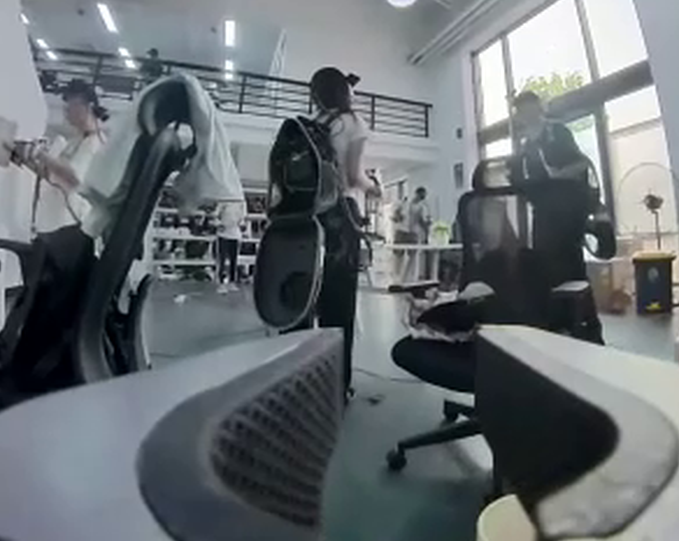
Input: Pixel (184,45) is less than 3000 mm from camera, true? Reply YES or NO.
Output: NO.
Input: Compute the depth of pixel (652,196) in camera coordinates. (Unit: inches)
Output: 103.4 in.
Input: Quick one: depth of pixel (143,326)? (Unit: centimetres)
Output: 84.3 cm.
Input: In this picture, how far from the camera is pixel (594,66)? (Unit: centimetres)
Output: 311.7 cm.
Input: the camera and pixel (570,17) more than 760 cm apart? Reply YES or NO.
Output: NO.
